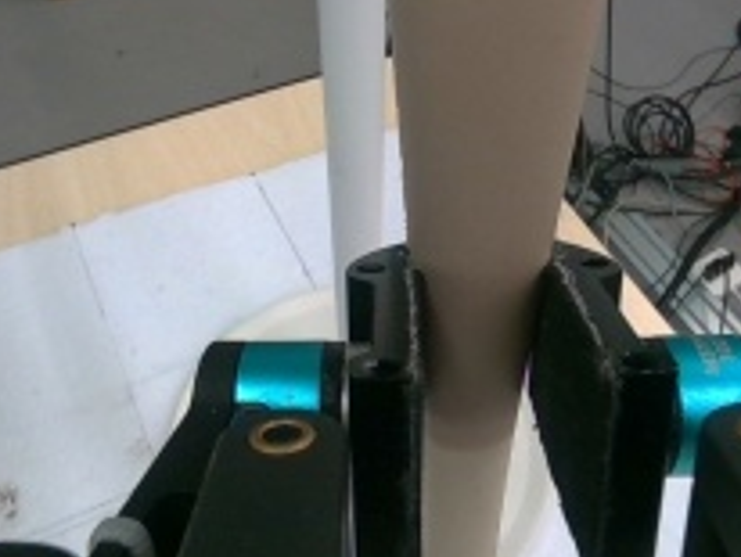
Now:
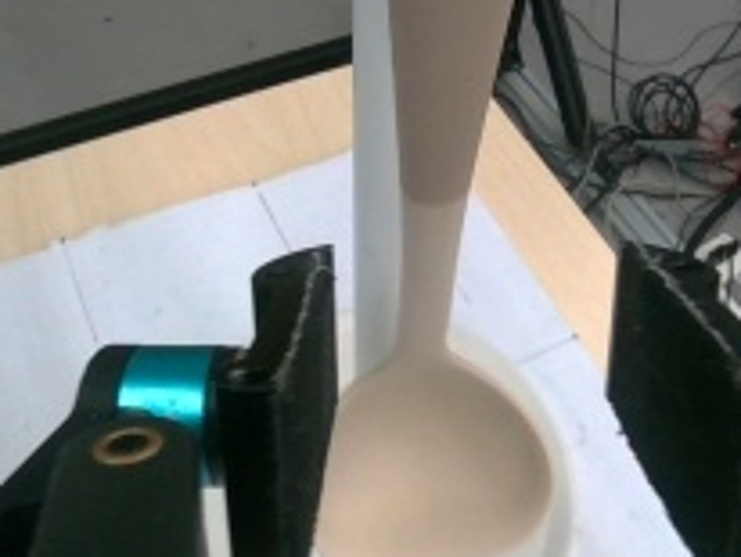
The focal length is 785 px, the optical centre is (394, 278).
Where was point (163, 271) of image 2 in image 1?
[166, 252]
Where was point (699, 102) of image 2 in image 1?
[694, 123]
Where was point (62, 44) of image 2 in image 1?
[76, 76]
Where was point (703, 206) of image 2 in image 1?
[699, 222]
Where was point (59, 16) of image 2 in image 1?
[73, 50]
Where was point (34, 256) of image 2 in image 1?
[45, 240]
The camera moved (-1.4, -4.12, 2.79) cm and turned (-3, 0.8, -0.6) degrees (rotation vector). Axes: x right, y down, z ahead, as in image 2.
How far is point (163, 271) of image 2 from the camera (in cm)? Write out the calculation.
In image 1: (166, 252)
Lens distortion: small
With the camera's turn undone = (166, 252) rotated by (3, -0.8, 0.6) degrees = (154, 208)
Disparity in y = 208 - 271 = -63 px
Pixels from centre = 208 - 278 = -70 px
Depth = (focal length · move down - pixels from centre · move ahead) / disparity = (785 · (-4.12) - (-70) · 2.79) / (-63) = (-3234.2 - (-195.3)) / (-63) = -3038.9 / (-63) = 48.2 cm
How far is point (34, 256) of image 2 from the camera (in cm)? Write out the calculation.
In image 1: (45, 240)
Lens distortion: small
With the camera's turn undone = (45, 240) rotated by (3, -0.8, 0.6) degrees = (31, 195)
Disparity in y = 195 - 256 = -61 px
Pixels from centre = 195 - 278 = -83 px
Depth = (focal length · move down - pixels from centre · move ahead) / disparity = (785 · (-4.12) - (-83) · 2.79) / (-61) = (-3234.2 - (-231.57)) / (-61) = -3002.63 / (-61) = 49.2 cm
